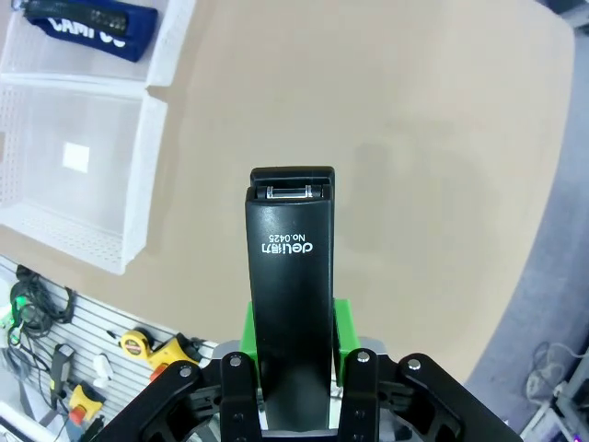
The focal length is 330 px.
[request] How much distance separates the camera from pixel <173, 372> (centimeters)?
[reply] 10.7 centimeters
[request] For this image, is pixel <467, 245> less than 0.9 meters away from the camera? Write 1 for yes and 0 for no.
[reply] 1
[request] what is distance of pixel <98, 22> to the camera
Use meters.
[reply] 0.268 meters
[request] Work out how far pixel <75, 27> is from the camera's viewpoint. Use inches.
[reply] 12.6 inches
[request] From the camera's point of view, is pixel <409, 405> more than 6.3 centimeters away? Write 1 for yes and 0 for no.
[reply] 1
